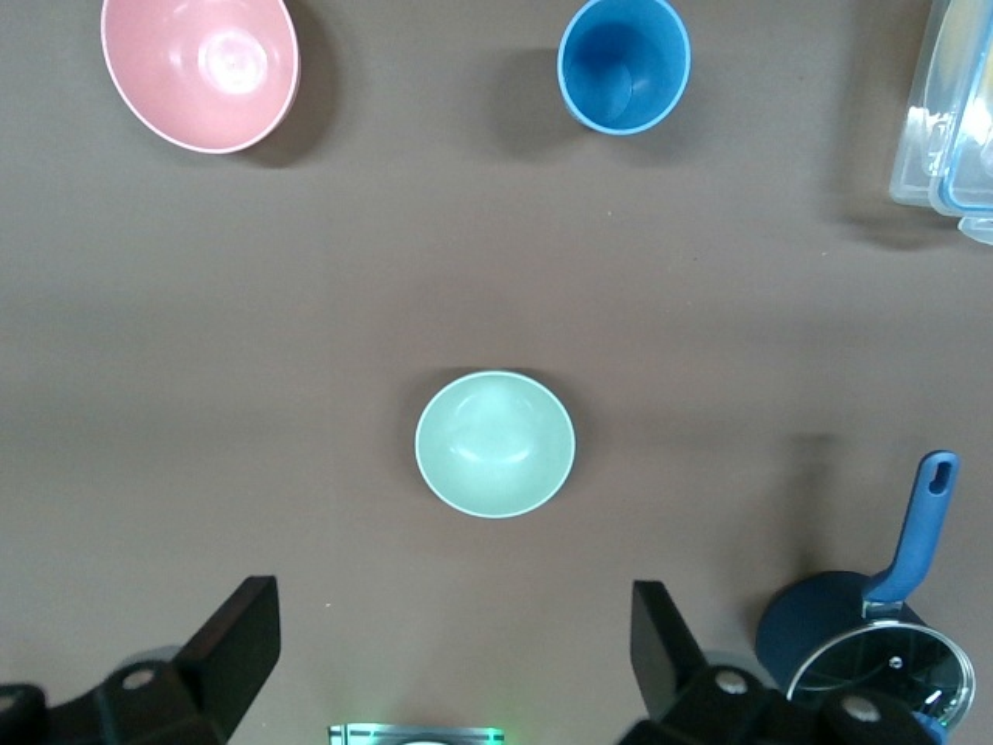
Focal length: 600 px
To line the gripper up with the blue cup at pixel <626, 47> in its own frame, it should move 4.2 inches to the right and 10.6 inches up.
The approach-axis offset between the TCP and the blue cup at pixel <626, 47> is 12.3 inches.
